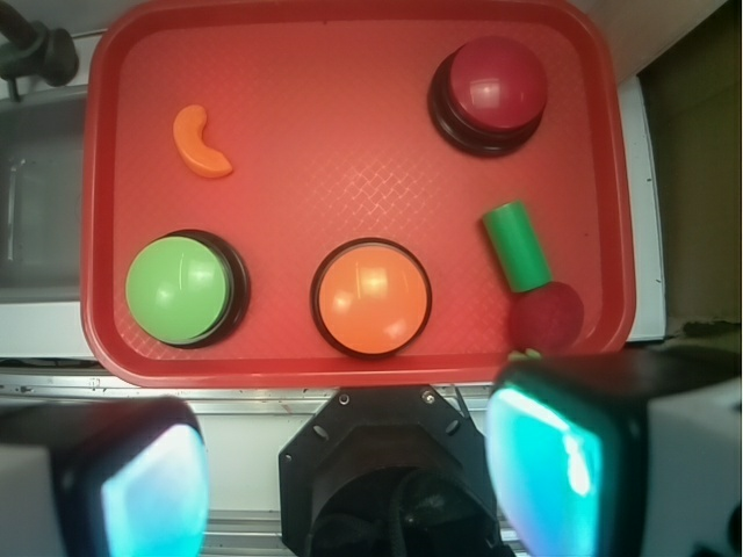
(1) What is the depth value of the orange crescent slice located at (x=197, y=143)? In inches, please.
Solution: 11.7
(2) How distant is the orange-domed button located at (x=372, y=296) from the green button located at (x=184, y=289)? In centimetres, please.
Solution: 13.4
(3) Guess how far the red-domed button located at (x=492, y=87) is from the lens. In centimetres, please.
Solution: 27.3
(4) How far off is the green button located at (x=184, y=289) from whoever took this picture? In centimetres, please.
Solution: 27.1
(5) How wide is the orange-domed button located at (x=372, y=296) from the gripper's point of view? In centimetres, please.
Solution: 8.6
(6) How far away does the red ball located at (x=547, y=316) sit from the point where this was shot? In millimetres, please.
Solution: 272
